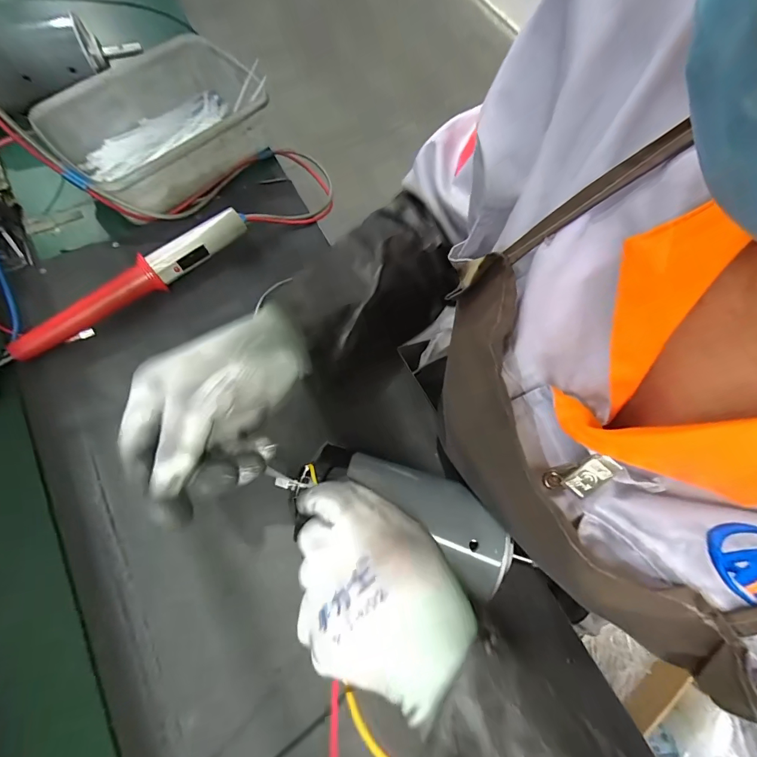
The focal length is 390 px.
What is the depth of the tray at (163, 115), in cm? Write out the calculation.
Opposite edges: (93, 190), (255, 71)
Real size ≈ 23.8 cm
Size in the image = √((255 − 93)² + (190 − 71)²) = 201 px
Distance = focal length × real size ÷ size in the image = 390 × 23.8 ÷ 201 = 46.2 cm
